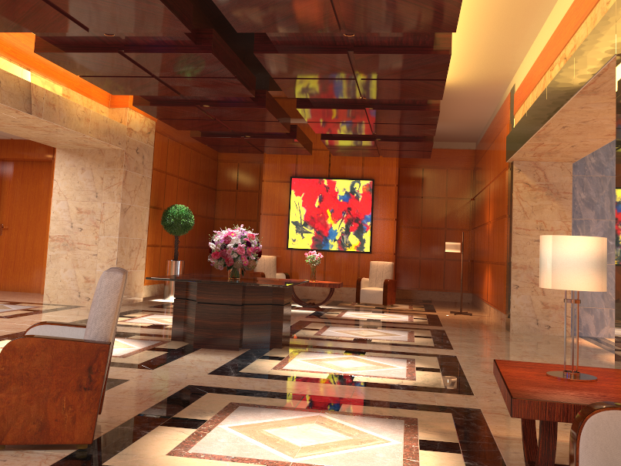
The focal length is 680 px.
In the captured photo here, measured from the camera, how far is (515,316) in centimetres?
1092

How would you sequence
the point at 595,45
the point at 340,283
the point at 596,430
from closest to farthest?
the point at 596,430, the point at 595,45, the point at 340,283

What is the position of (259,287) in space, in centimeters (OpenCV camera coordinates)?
(-58, 62, 782)

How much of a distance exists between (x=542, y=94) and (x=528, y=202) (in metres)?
3.17

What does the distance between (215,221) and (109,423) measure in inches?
575

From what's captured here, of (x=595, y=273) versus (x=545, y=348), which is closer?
(x=595, y=273)

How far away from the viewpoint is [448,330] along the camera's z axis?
1072cm

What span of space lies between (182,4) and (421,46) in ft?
8.36

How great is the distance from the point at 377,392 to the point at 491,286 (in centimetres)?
796

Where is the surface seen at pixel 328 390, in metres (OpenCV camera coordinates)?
(0.15, 1.28, 5.70)

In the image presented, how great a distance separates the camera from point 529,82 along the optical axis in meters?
9.52

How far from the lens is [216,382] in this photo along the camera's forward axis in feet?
18.9

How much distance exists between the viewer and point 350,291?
1606 centimetres

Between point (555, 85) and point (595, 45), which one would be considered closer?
point (595, 45)

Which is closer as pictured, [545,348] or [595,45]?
[595,45]

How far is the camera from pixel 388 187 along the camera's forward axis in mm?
15969

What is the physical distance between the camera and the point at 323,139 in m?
13.2

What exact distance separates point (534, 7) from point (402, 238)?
34.1 feet

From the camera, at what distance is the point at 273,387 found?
5.68 meters

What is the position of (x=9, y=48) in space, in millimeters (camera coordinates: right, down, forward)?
(-4017, -2465, 8935)

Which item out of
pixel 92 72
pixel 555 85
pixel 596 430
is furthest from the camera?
pixel 92 72

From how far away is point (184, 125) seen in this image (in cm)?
1235

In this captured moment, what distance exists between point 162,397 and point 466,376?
3030mm
